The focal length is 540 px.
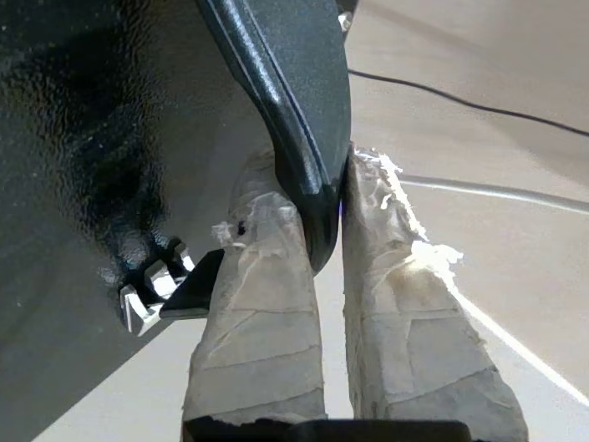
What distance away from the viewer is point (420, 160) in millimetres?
447

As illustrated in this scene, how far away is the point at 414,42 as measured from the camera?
374mm

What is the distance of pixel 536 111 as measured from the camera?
0.35 m

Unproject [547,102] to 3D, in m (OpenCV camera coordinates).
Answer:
(0.160, -0.075, 0.341)

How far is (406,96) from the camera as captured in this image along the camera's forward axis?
41.1 centimetres

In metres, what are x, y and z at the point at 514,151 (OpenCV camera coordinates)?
(0.154, -0.049, 0.382)

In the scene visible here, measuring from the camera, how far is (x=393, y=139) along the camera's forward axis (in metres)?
0.45

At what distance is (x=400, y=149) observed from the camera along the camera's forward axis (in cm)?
45.4

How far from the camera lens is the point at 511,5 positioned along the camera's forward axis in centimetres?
31.3

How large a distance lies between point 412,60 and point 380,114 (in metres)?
0.06

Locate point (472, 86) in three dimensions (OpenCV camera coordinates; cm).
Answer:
(12.2, -9.2, 36.8)

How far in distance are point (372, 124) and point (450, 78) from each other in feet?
0.30

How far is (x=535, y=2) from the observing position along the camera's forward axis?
305mm

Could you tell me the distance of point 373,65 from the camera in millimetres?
412
